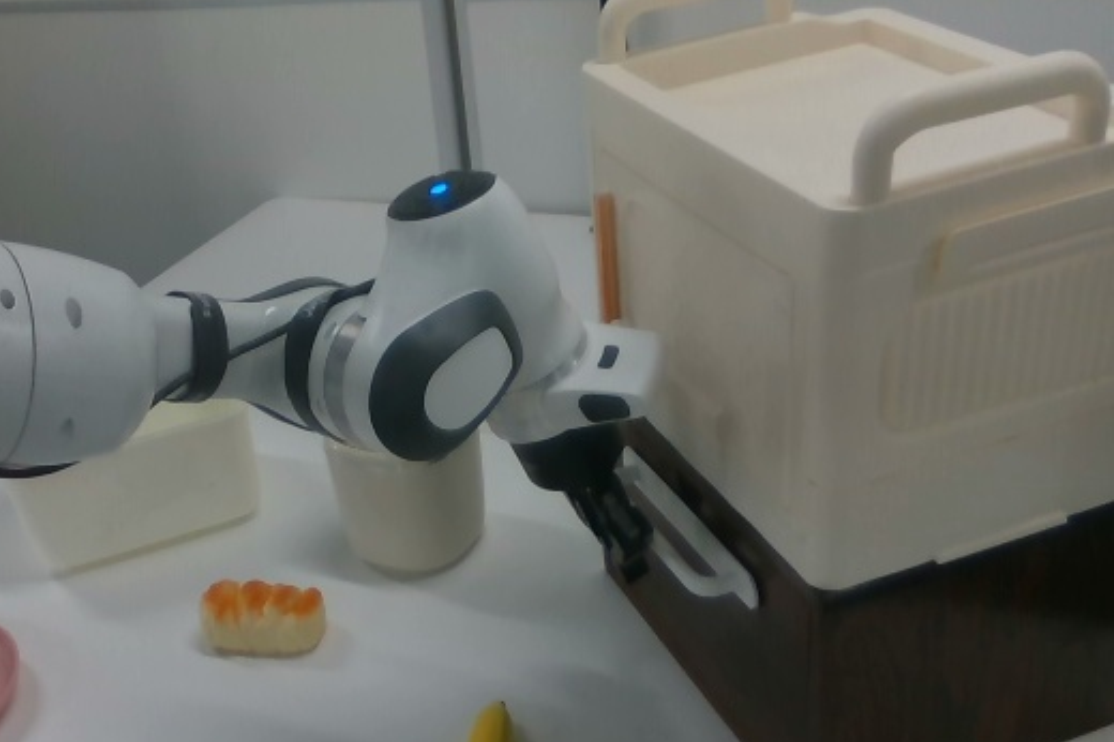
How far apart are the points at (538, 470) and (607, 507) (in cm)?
5.7
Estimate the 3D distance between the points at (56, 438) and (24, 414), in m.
0.021
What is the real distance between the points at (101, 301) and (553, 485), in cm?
38.1
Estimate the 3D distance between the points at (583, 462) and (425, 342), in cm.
18.2
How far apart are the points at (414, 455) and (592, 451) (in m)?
0.157
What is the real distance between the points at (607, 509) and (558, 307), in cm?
15.7
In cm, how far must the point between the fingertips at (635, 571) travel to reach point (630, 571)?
2.1
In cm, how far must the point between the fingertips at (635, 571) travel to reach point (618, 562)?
2.7
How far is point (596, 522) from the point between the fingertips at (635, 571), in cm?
8.2
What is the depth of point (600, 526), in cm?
94.8
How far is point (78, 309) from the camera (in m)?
0.606
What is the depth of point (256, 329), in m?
0.817
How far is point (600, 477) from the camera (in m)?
0.894
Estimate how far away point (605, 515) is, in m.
0.913
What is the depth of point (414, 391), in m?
0.749
